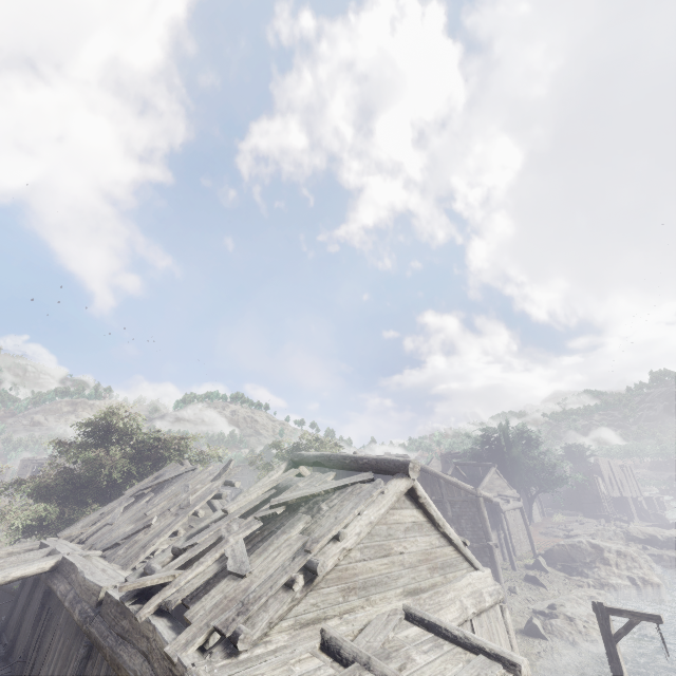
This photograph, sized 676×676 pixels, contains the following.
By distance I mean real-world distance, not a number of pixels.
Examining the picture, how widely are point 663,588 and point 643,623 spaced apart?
26.2 ft

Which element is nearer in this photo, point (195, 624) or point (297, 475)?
point (195, 624)

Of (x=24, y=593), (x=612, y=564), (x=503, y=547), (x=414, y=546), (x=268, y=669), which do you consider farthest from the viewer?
(x=503, y=547)

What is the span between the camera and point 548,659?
55.5ft

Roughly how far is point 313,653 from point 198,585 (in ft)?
7.41

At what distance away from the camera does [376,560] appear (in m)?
6.93

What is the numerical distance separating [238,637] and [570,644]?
76.5 feet

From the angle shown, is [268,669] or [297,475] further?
[297,475]

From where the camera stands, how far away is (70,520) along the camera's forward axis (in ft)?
59.8

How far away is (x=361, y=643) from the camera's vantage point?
5.55 metres

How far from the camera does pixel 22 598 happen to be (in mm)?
12148

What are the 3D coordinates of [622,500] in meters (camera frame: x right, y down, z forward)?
(45.11, 25.69, 53.56)

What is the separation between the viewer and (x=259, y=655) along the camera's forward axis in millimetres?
4770

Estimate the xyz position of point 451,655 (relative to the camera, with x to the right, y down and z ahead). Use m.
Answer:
(1.93, 5.38, 5.73)

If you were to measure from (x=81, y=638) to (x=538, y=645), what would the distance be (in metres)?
21.7

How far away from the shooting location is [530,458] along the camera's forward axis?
141 feet

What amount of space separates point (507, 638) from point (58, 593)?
1227 cm

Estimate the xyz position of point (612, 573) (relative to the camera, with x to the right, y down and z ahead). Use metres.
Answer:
(21.50, 18.44, 26.52)

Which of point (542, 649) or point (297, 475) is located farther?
point (542, 649)

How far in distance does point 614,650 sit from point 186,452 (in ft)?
73.8

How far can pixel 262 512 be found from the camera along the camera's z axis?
7816 millimetres

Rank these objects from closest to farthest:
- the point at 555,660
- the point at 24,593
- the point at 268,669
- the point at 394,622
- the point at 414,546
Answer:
the point at 268,669 → the point at 394,622 → the point at 414,546 → the point at 24,593 → the point at 555,660

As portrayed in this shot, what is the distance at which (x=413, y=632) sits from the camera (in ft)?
20.8
